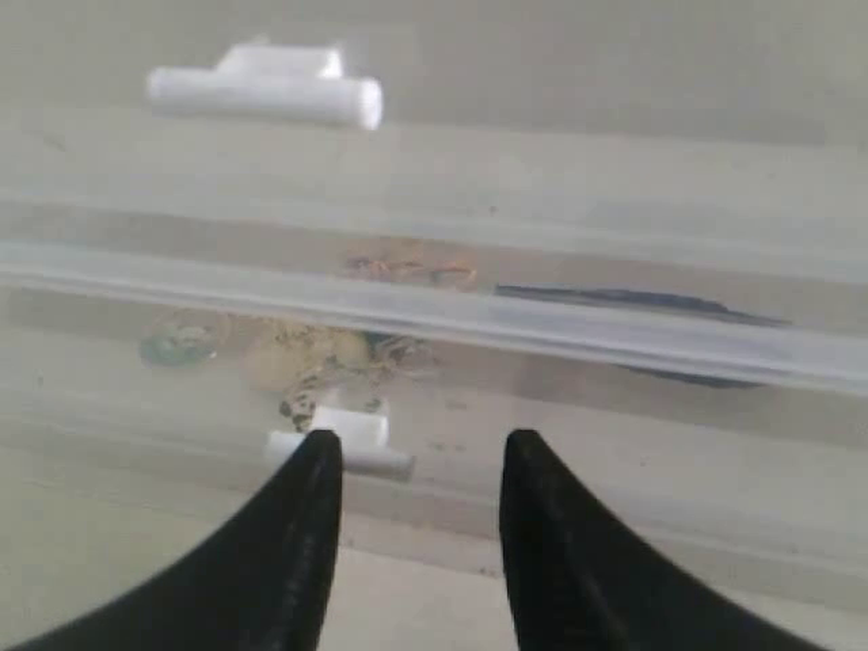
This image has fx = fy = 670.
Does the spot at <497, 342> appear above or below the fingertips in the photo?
above
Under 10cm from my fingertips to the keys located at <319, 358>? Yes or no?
yes
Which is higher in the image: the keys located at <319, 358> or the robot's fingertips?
the keys located at <319, 358>
